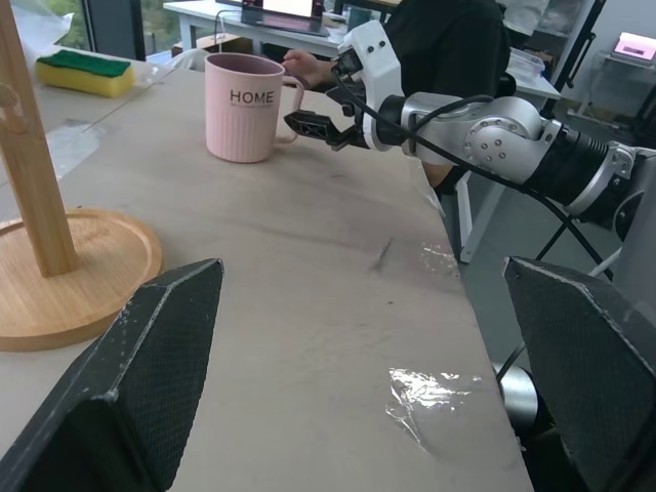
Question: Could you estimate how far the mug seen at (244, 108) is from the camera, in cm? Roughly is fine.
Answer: 40 cm

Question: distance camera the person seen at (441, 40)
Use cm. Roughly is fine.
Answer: 84 cm

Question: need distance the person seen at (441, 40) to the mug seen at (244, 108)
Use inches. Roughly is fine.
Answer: 24 in

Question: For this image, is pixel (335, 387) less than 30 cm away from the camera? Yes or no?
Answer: yes

